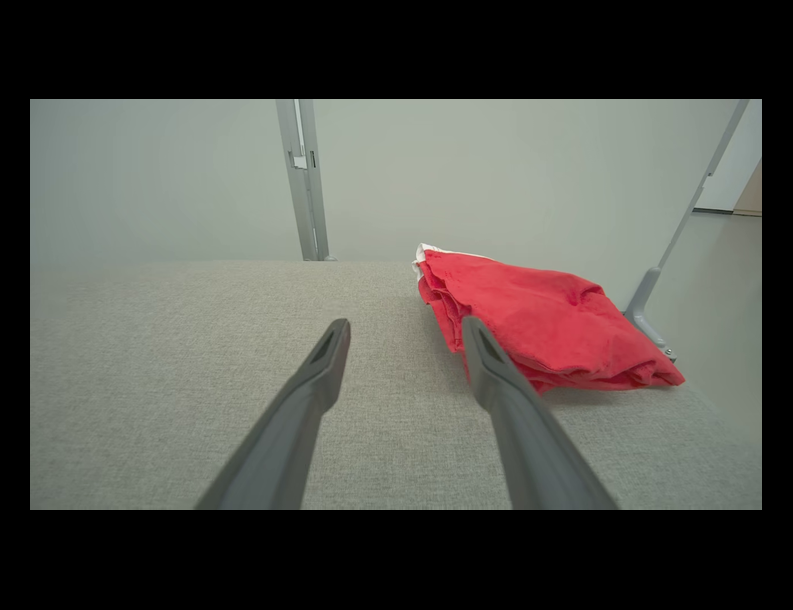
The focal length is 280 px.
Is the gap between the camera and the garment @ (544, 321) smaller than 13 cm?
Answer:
no
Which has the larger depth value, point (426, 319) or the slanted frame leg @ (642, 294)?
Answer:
the slanted frame leg @ (642, 294)
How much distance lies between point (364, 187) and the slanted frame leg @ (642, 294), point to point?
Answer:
90.6 cm
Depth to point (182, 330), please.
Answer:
28.5 cm
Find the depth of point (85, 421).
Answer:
19.9 cm
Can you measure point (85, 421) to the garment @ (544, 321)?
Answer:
36.2 cm
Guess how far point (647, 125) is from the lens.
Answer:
58.1 cm
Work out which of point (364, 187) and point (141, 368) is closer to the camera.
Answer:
point (141, 368)
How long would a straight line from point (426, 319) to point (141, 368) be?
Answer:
27.3 cm
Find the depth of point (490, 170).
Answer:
62.8 cm
